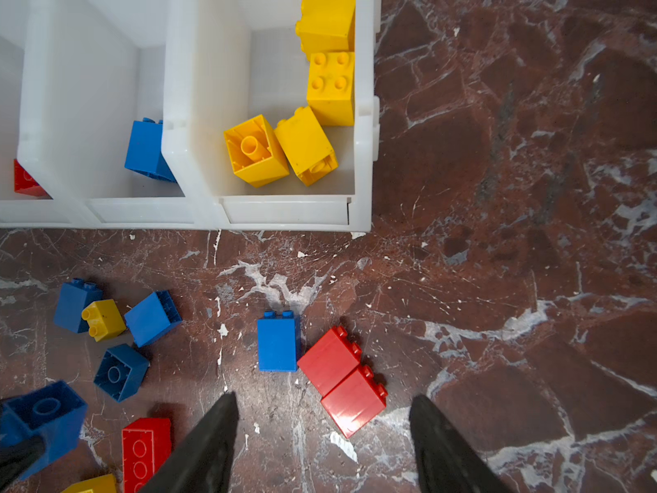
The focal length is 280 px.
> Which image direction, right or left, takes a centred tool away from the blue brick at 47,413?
right
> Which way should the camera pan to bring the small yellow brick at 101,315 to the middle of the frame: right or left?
left
